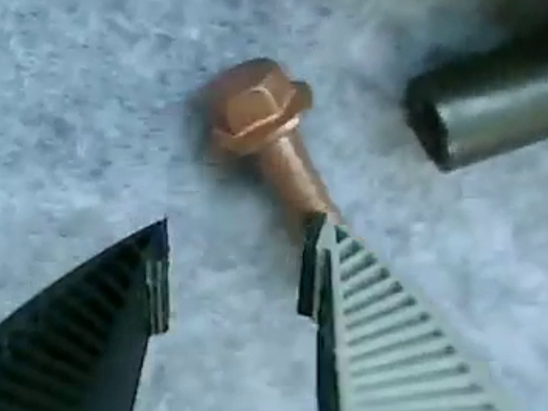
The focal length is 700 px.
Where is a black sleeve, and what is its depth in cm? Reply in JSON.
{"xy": [527, 92], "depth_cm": 12.2}
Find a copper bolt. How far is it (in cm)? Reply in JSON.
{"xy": [261, 120], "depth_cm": 12.4}
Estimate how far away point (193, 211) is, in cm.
13.3
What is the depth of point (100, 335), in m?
0.10
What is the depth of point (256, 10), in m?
0.12
